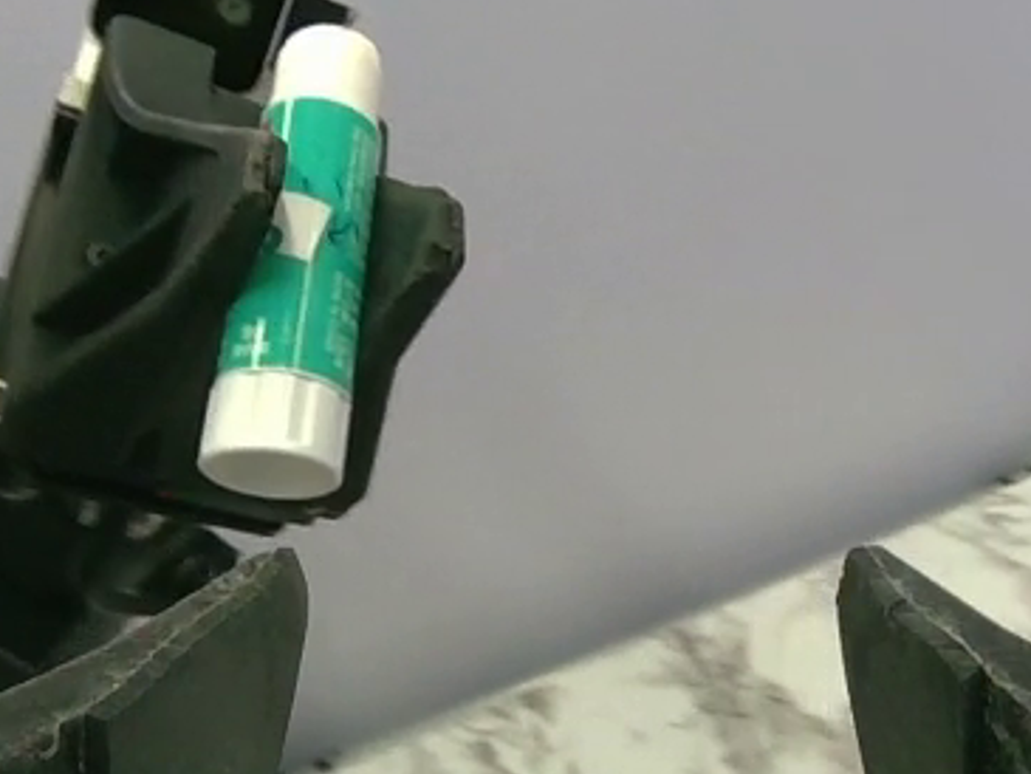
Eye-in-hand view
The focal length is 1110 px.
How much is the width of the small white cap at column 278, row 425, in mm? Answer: 20 millimeters
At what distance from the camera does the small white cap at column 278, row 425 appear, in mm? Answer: 154 millimeters
